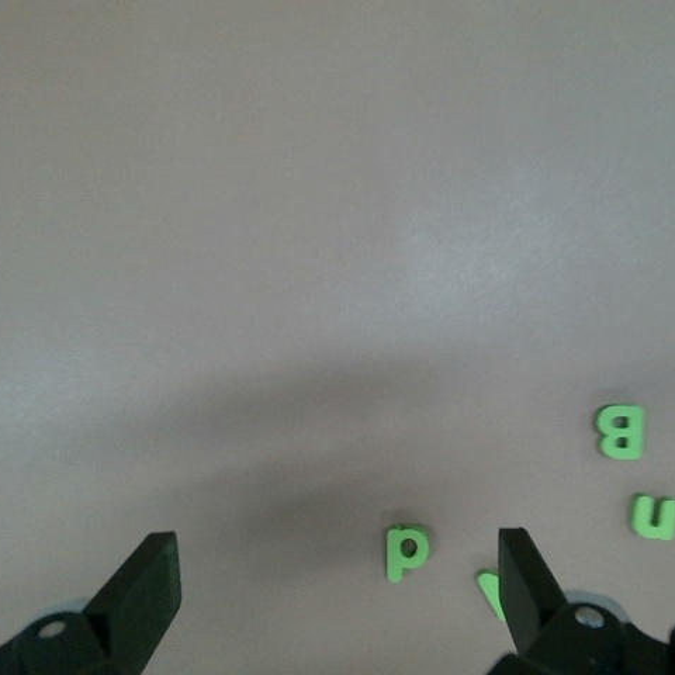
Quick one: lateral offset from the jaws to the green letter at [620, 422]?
The side-to-side move that centers the gripper on the green letter at [620, 422] is 12.4 centimeters right.

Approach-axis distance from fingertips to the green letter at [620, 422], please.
The remaining forward travel before the fingers are even with the green letter at [620, 422] is 8.7 centimeters.

